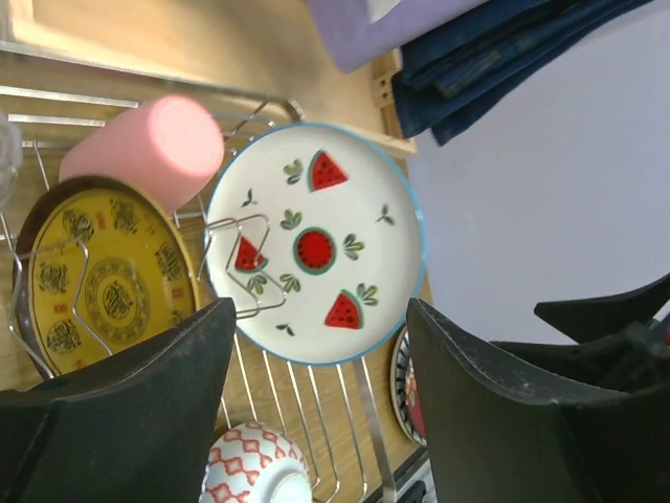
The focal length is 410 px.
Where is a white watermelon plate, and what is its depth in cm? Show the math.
Pixel: (315, 246)
Edge pixels: (316, 124), (316, 364)
Size in pixels = 364 - 124 = 240 px
Real size ≈ 20.3 cm
Depth = focal length · real size / size in pixels = 410 · 20.3 / 240 = 34.7 cm
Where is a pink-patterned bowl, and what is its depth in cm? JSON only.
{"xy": [252, 465], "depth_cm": 32.9}
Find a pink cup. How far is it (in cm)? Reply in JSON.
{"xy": [148, 147], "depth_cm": 23.6}
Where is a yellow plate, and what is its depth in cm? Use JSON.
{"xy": [99, 277], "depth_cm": 25.9}
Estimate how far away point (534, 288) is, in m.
0.72
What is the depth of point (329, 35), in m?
0.43
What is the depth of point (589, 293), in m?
0.67
